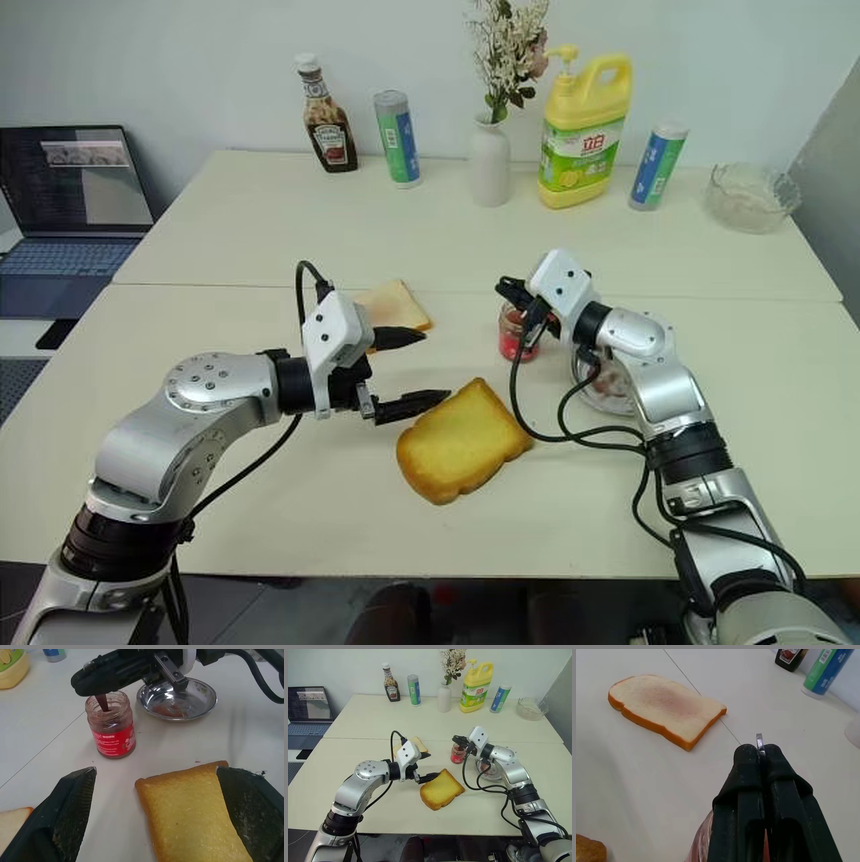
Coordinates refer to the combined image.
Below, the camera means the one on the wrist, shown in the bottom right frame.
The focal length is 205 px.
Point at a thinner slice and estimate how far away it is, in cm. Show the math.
Pixel: (664, 709)
Opposite edges: (619, 681), (708, 729)
Span in pixels = sqrt((708 - 619)**2 + (729 - 681)**2) = 101 px
True span ~ 13.8 cm
Distance from the camera = focal length * true span / span in pixels = 205 * 13.8 / 101 = 28.0 cm
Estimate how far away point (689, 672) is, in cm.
38.6
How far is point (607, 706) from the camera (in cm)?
25.2
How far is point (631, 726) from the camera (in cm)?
24.1
